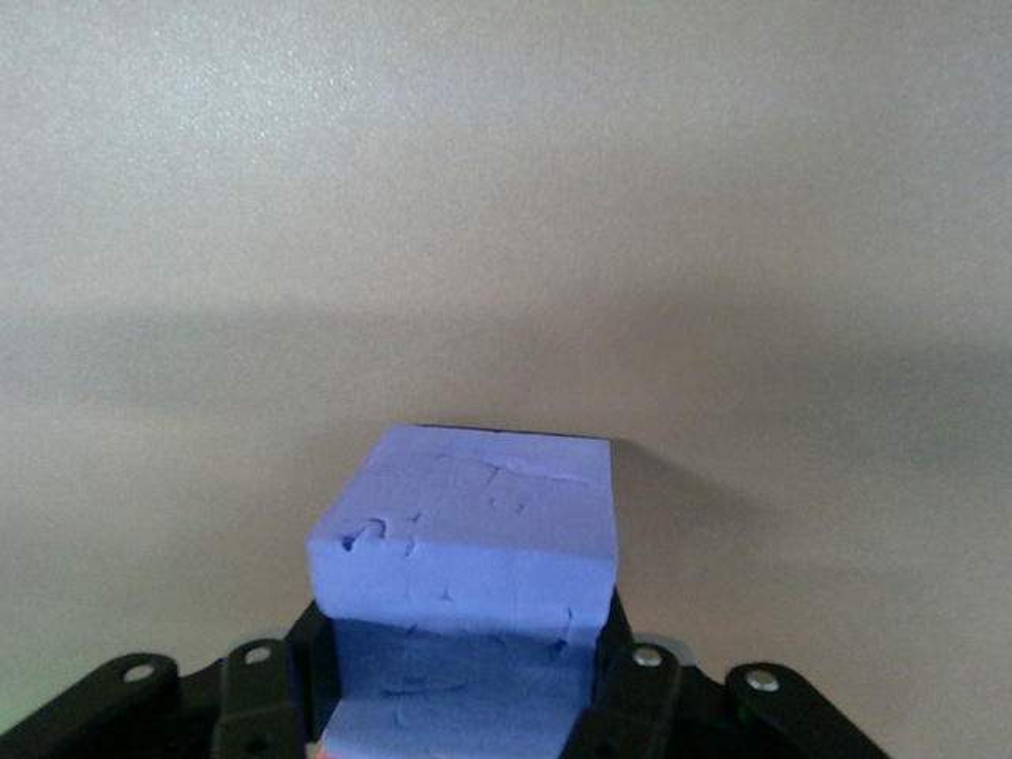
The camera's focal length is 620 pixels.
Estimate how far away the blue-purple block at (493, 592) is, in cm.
12.6
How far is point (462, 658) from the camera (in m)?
0.127
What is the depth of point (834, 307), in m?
0.161
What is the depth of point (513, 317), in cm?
17.0
